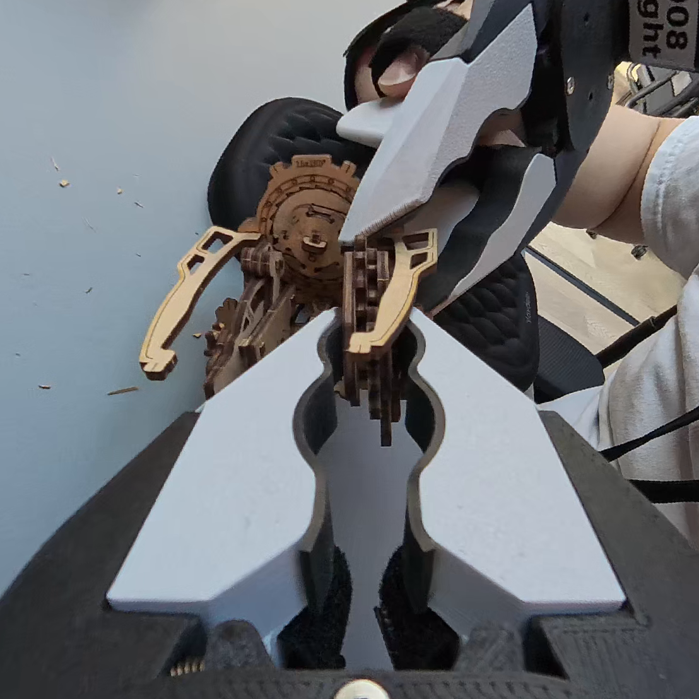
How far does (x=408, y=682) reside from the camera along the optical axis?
0.169 ft

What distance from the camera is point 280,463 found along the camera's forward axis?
84 mm

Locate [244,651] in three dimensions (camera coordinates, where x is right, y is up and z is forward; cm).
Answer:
(-1.2, -3.5, 5.8)

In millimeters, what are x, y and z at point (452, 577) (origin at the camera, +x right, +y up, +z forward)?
(14, -31, 67)

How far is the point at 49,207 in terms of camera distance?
0.581 feet

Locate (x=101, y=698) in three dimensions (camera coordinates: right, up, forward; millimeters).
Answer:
(-27, -38, 56)

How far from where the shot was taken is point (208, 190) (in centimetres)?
21.9

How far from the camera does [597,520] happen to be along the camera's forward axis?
7.1 cm

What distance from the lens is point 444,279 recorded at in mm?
179

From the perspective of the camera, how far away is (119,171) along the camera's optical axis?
19.9 centimetres

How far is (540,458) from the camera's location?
0.083 metres

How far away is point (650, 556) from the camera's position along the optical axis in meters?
0.066
